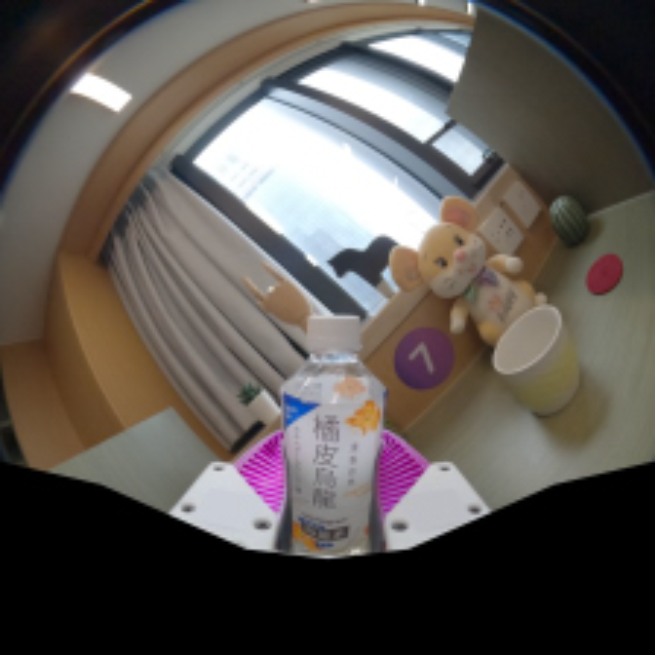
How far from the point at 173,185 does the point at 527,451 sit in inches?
58.28

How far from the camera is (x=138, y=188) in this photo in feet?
3.03

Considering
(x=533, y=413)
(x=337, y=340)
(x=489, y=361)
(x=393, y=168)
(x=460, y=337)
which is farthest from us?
(x=393, y=168)

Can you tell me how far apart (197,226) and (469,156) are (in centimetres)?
130.8

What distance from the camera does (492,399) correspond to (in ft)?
0.99

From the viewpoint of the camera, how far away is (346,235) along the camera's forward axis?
1095mm

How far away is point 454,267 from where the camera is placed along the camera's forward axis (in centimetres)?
33.1

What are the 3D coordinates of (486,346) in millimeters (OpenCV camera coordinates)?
(307, 38, 426)

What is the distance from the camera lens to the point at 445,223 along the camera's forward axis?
35.3 centimetres

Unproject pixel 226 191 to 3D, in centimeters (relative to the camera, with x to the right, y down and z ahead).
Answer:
(-47.6, -63.3, 101.1)

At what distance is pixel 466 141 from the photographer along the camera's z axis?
908 millimetres

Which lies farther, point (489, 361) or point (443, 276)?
point (489, 361)

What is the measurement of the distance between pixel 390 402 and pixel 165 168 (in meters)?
1.55

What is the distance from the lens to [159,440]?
424mm

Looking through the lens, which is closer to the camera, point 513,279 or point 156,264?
point 513,279

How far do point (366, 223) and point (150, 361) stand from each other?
1150 millimetres

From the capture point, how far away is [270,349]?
2.541 feet

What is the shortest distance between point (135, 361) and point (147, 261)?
43.0 centimetres

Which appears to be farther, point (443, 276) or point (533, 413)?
point (443, 276)

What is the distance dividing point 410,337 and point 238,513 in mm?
422

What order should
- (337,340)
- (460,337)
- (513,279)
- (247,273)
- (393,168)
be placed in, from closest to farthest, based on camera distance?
1. (337,340)
2. (513,279)
3. (460,337)
4. (247,273)
5. (393,168)

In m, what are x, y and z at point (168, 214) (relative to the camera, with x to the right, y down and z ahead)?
(-0.724, -0.506, 0.906)

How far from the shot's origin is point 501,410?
267mm
